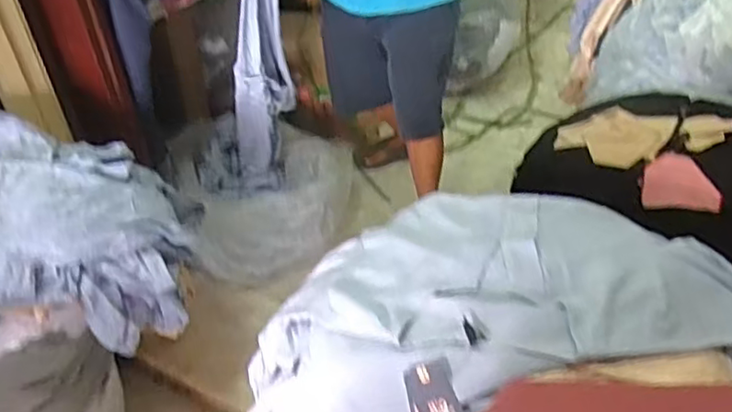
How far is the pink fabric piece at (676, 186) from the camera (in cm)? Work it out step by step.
Endpoints: (640, 196), (722, 196)
Real span ≈ 12.7 cm
Span in pixels = 722 - 640 = 82 px
Focal length ≈ 630 px
Distance = focal length × real span / span in pixels = 630 × 12.7 / 82 = 97.6 cm
